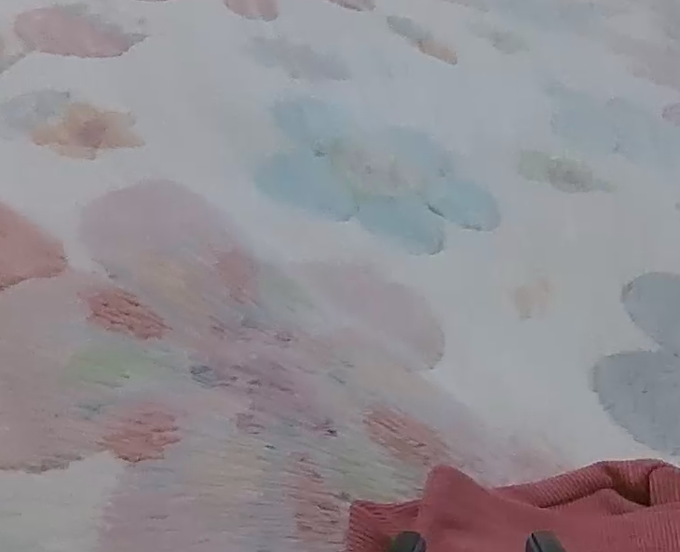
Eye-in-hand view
Work out how far the spot at pixel x=522, y=447 is from the camera's viewpoint. Report lengths in millimeters.
=> 286
What's the camera's distance to the spot at pixel x=319, y=79 (millimeters)?
=> 526
camera to the spot at pixel x=308, y=57 distance pls
Report lengths in millimeters.
=> 556
